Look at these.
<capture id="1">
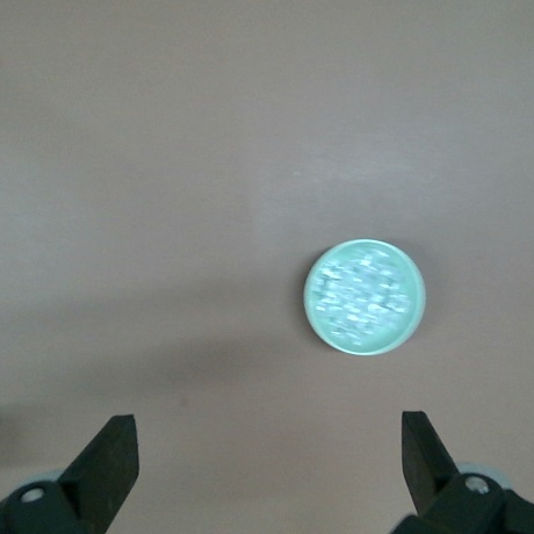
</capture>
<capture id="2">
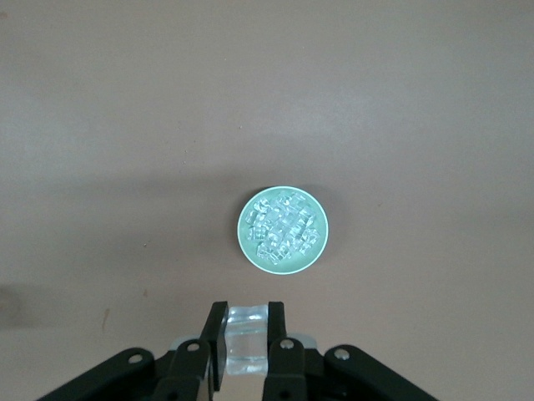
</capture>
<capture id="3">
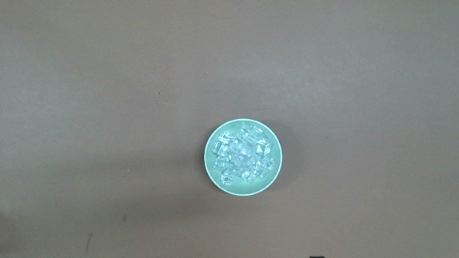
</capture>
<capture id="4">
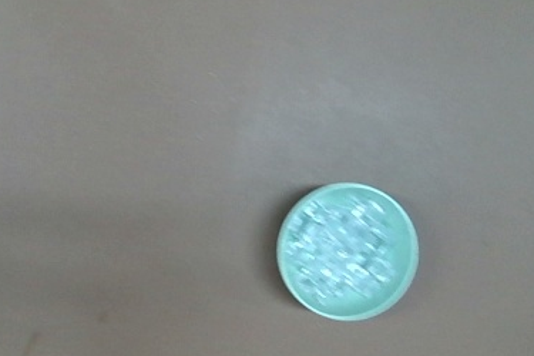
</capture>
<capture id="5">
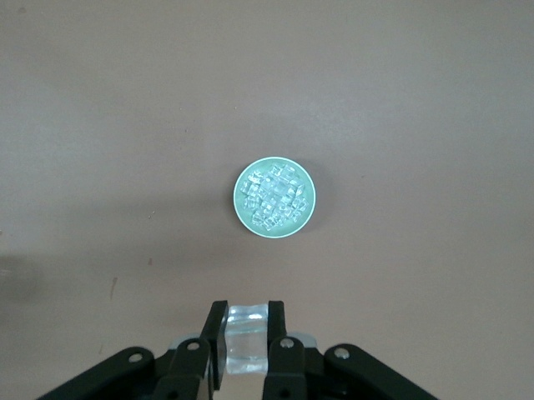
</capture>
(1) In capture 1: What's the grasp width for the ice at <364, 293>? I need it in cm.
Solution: 10.3 centimetres
